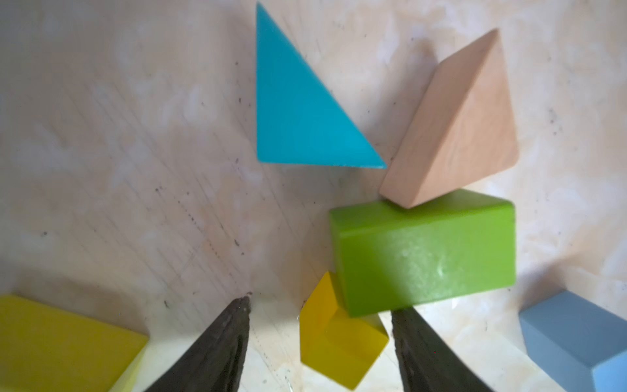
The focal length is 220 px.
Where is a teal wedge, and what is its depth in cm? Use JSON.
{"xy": [299, 112], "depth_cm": 6.1}
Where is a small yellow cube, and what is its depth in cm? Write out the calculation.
Pixel: (339, 339)
Edges: (302, 308), (375, 360)
Size in the image = sqrt((375 - 302)^2 + (360 - 308)^2) = 90 px
Physical size ≈ 3.4 cm
Depth = focal length * physical size / size in the image = 220 * 3.4 / 90 = 8.3 cm
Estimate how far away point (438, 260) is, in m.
0.072
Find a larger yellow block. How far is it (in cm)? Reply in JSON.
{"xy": [57, 339], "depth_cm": 8.3}
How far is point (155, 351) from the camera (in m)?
0.099
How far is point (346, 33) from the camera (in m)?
0.087
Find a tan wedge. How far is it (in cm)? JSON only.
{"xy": [454, 128], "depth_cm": 6.7}
